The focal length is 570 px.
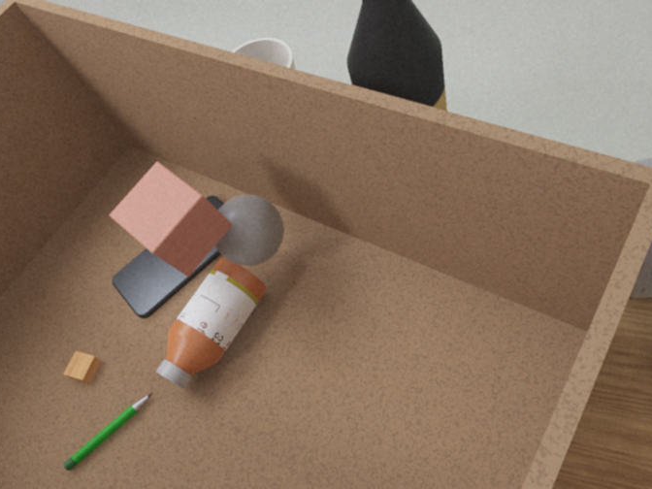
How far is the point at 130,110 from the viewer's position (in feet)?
2.09

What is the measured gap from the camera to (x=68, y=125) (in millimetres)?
660

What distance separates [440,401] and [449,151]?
8.82 inches

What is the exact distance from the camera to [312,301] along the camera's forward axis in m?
0.57

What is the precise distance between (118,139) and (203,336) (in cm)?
33.2

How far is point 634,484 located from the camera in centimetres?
42.9

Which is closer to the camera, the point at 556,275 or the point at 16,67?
the point at 556,275

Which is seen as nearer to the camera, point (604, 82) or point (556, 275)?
point (556, 275)

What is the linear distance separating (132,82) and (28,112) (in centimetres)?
13.2

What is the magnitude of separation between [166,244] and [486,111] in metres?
1.25

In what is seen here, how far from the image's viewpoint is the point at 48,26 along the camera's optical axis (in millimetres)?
570

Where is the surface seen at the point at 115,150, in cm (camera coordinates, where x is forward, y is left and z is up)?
(72.8, 26.4, 11.8)

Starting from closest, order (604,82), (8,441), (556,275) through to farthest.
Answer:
1. (556,275)
2. (8,441)
3. (604,82)

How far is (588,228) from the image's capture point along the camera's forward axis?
37.1 cm

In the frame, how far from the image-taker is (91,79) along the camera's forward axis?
62.3 cm

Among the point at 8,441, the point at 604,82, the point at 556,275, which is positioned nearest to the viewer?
the point at 556,275

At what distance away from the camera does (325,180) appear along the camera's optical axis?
522 mm

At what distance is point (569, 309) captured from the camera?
47.5 cm

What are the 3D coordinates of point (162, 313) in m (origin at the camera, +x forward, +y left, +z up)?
(0.602, 0.170, -0.072)

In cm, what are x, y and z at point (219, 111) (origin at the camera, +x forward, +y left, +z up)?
(52.0, 9.6, 12.0)

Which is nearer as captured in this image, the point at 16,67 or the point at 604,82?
the point at 16,67

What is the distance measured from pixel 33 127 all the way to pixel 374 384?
0.45 metres

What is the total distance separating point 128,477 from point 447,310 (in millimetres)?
327
